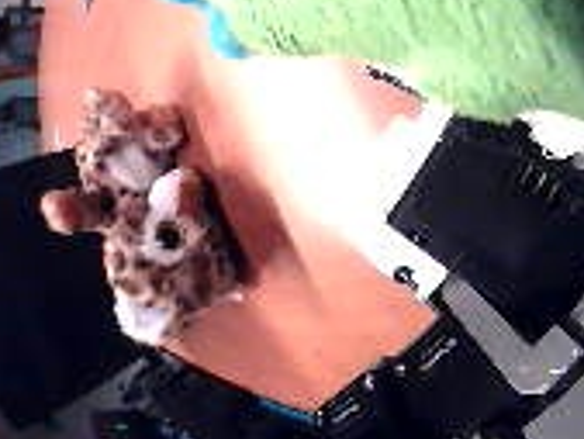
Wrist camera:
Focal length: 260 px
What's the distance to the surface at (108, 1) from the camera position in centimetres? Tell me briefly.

20.1 centimeters or so.

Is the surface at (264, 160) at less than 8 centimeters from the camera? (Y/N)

N

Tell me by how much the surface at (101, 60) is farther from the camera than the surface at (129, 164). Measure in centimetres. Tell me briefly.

Close to 8.2 centimeters.

